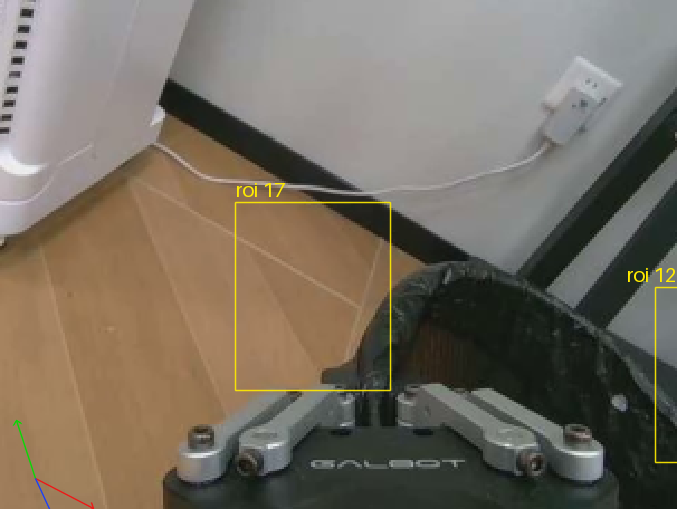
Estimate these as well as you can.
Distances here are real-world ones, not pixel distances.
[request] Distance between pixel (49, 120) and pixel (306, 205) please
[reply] 54.6 cm
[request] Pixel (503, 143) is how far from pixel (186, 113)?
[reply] 56.2 cm
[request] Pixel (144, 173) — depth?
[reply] 85.8 cm
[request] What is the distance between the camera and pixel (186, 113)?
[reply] 102.1 cm
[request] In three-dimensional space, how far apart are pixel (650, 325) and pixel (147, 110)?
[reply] 93.8 cm
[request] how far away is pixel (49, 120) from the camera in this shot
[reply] 51.6 cm
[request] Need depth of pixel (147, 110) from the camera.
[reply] 74.2 cm
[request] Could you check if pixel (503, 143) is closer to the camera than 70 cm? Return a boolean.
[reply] False
